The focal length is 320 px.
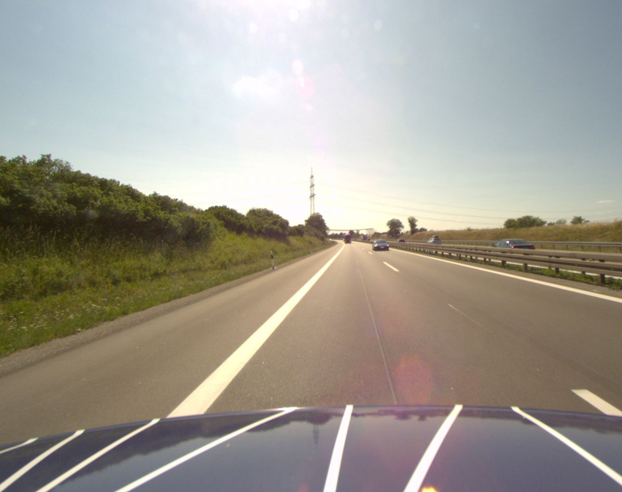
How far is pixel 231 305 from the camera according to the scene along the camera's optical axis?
30.1ft

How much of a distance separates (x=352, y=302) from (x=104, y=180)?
13175 millimetres

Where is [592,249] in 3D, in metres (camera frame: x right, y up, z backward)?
(26.41, -0.30, -27.02)

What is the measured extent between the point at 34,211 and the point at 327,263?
15609 millimetres

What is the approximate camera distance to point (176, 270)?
50.9 ft

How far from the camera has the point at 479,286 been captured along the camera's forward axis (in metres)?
10.1

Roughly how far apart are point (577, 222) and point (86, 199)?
159 feet

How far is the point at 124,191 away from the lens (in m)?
17.5

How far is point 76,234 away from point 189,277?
14.9 ft

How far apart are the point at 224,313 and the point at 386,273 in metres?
9.00

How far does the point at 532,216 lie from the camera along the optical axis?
48489 mm

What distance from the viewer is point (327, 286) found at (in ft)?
37.8

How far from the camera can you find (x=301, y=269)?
19.0 metres

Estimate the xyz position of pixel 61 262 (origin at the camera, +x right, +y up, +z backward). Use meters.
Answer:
(-7.78, -0.51, -11.34)

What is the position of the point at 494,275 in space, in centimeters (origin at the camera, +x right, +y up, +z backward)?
(756, -121, -1232)

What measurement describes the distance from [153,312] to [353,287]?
603 cm

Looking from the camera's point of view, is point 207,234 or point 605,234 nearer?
point 207,234

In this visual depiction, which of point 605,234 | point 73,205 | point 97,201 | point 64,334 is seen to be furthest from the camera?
point 605,234

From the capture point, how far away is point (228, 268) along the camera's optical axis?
66.2ft

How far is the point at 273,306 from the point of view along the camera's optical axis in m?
8.69

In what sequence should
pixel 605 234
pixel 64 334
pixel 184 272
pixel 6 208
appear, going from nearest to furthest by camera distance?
1. pixel 64 334
2. pixel 6 208
3. pixel 184 272
4. pixel 605 234

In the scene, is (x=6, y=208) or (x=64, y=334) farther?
(x=6, y=208)

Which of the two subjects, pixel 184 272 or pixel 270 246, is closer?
pixel 184 272
